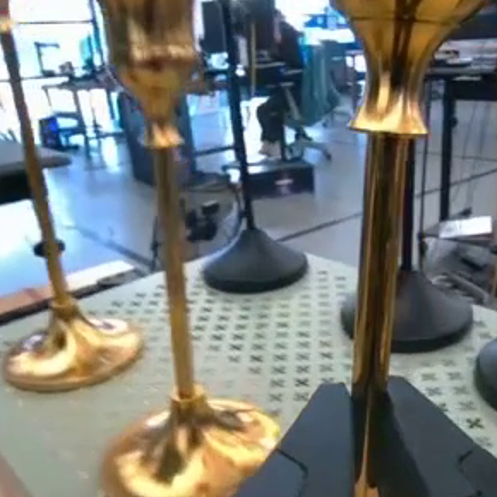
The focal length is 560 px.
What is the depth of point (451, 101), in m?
2.861
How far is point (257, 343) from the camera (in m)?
0.286
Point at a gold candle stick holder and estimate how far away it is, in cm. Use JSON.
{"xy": [180, 460], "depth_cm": 18.6}
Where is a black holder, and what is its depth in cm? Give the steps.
Position in the image: (257, 264)
Endpoints: (209, 260), (305, 260)
Apparent size = 305 − 209 = 96 px
Physical size ≈ 6.2 cm
Depth = focal length × physical size / apparent size = 560 × 6.2 / 96 = 36.2 cm
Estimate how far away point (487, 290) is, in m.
2.515
